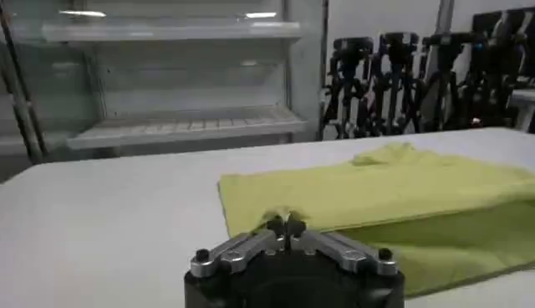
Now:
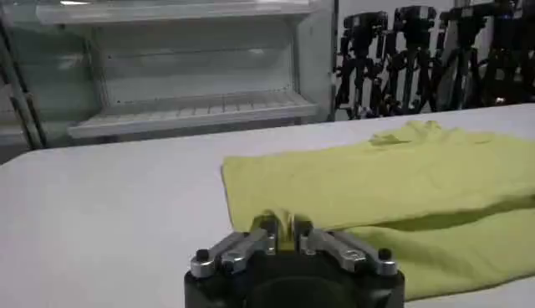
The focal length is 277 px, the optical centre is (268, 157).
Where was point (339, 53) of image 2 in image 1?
[329, 73]
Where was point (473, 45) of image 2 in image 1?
[452, 69]
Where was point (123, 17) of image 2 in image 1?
[125, 36]
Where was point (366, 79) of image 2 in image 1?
[353, 98]
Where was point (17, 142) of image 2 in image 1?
[17, 152]
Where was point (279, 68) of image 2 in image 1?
[272, 85]
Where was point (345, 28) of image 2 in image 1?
[334, 50]
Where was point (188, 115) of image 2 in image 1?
[184, 128]
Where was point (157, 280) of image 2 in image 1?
[165, 282]
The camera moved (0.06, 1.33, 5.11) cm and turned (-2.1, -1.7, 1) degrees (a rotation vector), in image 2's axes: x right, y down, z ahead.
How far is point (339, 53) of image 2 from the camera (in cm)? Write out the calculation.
Match in image 1: (329, 73)
Lens distortion: small
With the camera's turn undone = (329, 73) rotated by (2.1, 1.7, -1) degrees = (337, 60)
Shift in y = 60 - 53 = 7 px, too small to triangulate
Depth ~ 129.2 cm
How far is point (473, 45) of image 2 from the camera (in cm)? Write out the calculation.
Match in image 1: (452, 69)
Lens distortion: small
With the camera's turn undone = (452, 69) rotated by (2.1, 1.7, -1) degrees = (465, 52)
Shift in x = 465 - 473 = -8 px, too small to triangulate
Depth ~ 128.3 cm
